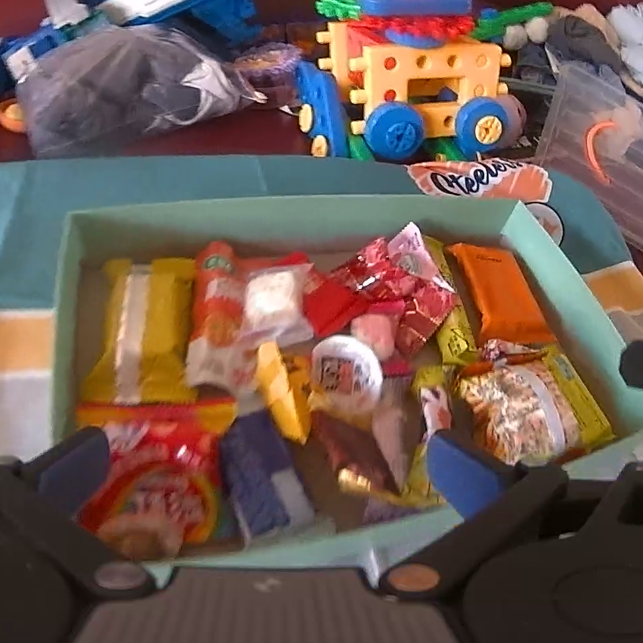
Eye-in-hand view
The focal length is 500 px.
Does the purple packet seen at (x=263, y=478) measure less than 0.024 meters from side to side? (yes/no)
No
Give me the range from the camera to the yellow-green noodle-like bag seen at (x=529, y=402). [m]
0.260
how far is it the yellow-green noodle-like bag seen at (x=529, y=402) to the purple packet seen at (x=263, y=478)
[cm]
16.0
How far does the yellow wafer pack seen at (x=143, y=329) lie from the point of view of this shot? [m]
0.302
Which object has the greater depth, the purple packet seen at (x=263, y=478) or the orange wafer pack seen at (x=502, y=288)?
orange wafer pack
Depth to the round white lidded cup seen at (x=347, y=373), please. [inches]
11.3
